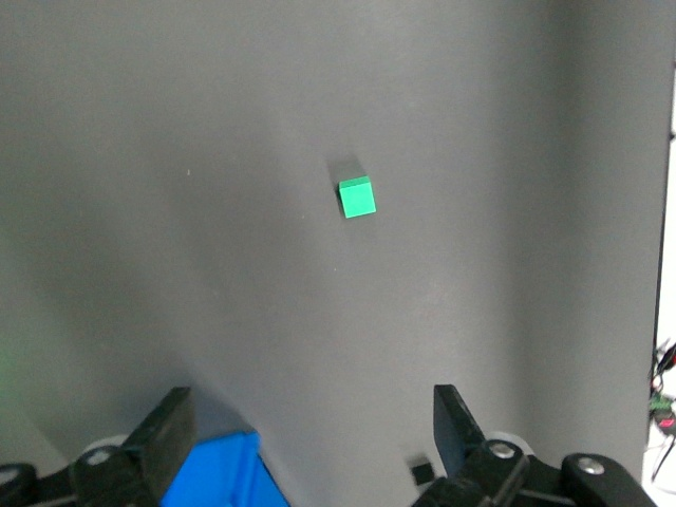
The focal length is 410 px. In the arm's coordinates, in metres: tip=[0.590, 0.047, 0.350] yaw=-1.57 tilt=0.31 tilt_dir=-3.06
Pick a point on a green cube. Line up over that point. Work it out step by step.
Green cube: at (358, 196)
Going straight down, the gripper lands at: (324, 196)
Error right in the picture ≈ 0.039 m
Error up in the picture ≈ 0.006 m
Picture right, in the arm's axes = (cos(yaw), sin(yaw)) = (cos(-1.57), sin(-1.57)) = (0.001, -1.000)
Picture up, in the arm's axes = (-sin(yaw), cos(yaw)) = (1.000, 0.001)
Move = error right · picture right + error up · picture up = 0.039 · (0.001, -1.000) + 0.006 · (1.000, 0.001) = (0.006, -0.039) m
New position = tip + move = (0.590, 0.047) + (0.006, -0.039) = (0.596, 0.008) m
Distance to move = √(0.006² + (-0.039)²) = 0.039 m
Lined up to begin with (within 0.02 m)? 0.039 ≥ 0.02, so no
